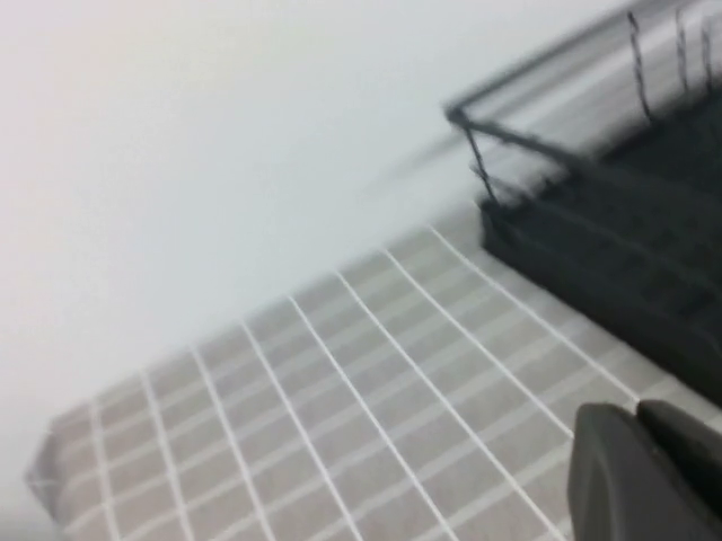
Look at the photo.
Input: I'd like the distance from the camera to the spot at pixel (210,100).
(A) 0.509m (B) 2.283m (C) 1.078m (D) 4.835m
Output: A
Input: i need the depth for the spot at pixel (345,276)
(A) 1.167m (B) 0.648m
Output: B
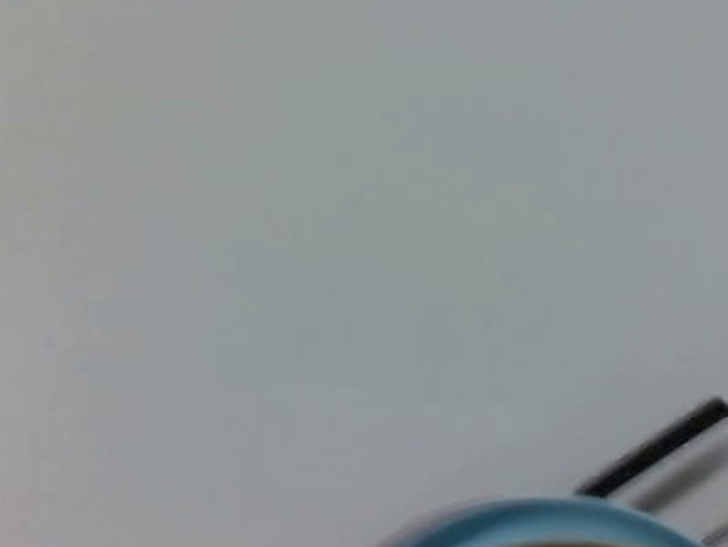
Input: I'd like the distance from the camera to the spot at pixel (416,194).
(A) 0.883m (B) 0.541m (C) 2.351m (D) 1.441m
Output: B
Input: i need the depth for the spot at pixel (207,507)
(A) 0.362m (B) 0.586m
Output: B
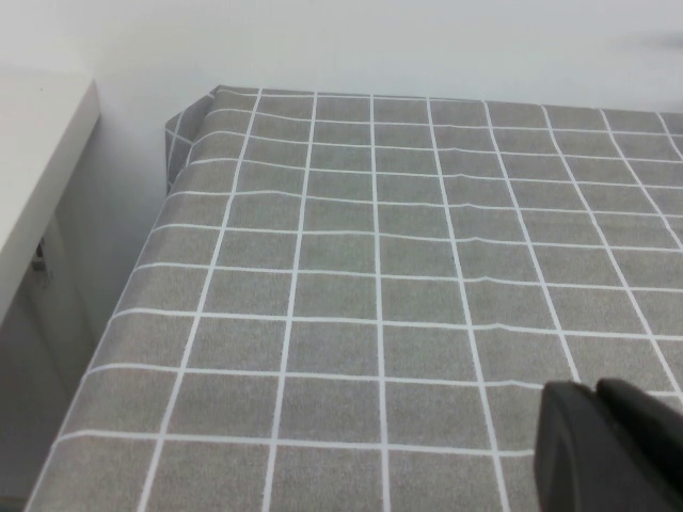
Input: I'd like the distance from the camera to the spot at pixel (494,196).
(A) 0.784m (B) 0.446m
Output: B
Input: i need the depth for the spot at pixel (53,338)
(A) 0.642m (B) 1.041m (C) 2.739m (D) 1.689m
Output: A
